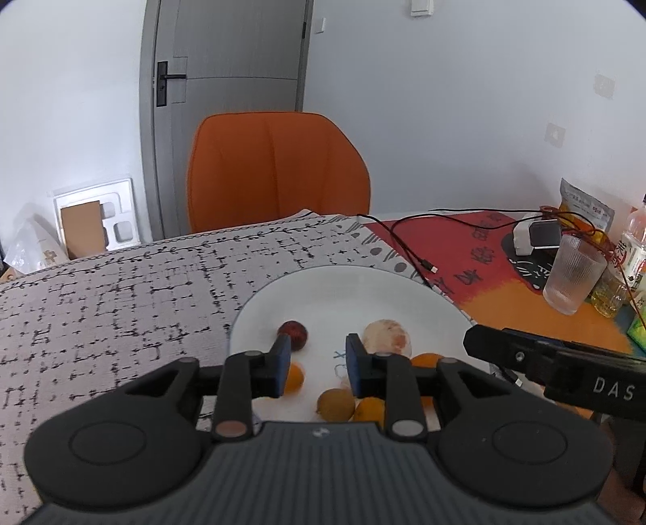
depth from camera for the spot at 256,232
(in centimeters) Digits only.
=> 42.6
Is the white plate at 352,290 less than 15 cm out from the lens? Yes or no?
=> No
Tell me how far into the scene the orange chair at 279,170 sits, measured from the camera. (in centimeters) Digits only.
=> 70.4
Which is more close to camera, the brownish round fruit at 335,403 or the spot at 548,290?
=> brownish round fruit at 335,403
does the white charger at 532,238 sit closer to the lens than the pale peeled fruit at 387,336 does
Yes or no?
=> No
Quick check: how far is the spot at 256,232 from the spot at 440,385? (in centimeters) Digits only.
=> 37.6
